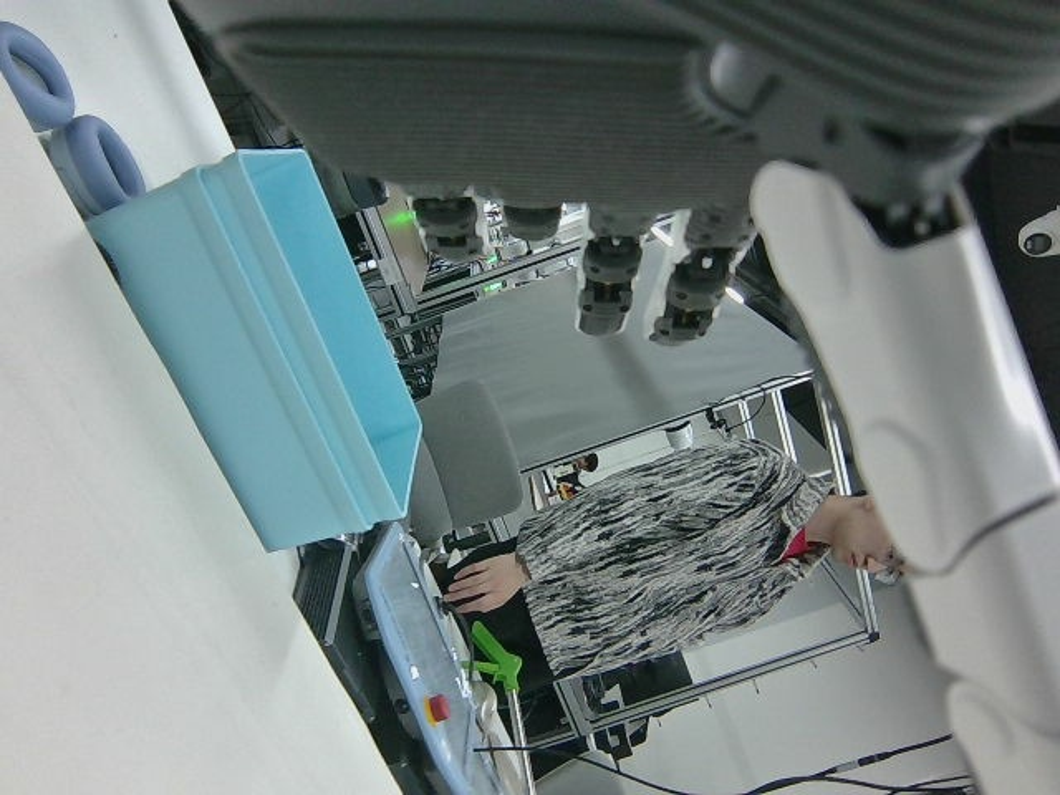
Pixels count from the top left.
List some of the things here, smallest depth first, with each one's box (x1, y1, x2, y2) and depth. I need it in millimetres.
- light blue plastic bin: [88, 151, 421, 550], 573 mm
- blue ring: [0, 22, 75, 132], 619 mm
- blue ring: [50, 114, 146, 214], 663 mm
- red emergency stop button: [426, 694, 450, 725], 860 mm

